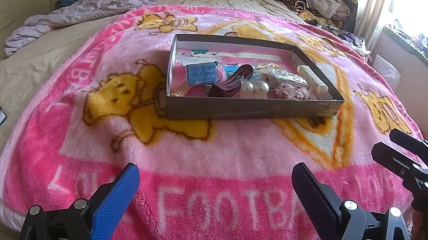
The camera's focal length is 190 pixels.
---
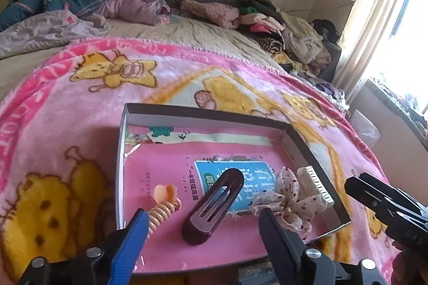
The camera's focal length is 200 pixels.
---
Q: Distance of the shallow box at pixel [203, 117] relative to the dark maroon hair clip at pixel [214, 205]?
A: Roughly 15.3 centimetres.
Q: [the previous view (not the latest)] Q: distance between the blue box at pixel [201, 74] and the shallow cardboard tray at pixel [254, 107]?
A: Roughly 9.0 centimetres.
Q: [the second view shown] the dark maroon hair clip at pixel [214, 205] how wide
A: Roughly 3.3 centimetres.
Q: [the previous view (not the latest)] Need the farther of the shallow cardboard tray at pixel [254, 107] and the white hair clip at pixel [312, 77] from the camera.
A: The white hair clip.
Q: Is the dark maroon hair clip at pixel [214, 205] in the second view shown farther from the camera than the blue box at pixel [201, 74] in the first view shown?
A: No.
